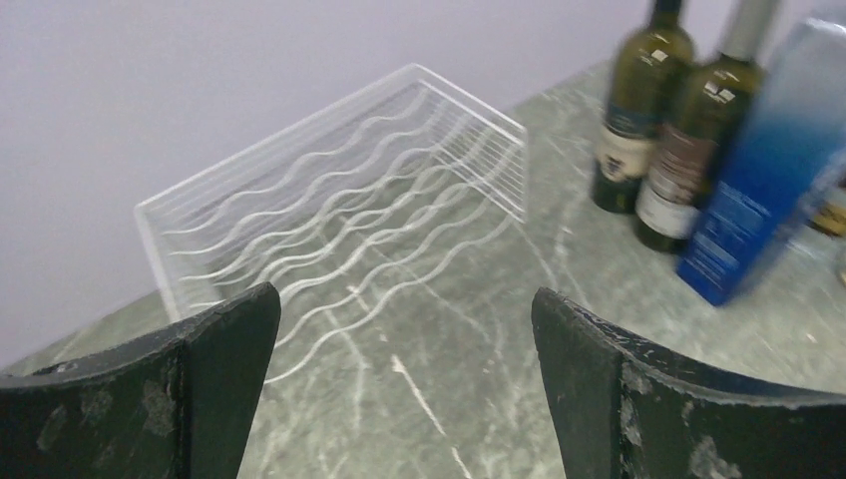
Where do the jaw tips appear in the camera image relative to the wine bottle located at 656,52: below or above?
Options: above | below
below
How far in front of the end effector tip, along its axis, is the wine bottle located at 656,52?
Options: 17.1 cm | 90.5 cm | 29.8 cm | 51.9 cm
29.8 cm
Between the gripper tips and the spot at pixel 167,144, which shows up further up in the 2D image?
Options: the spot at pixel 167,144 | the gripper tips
the spot at pixel 167,144
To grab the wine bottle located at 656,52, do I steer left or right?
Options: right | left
right
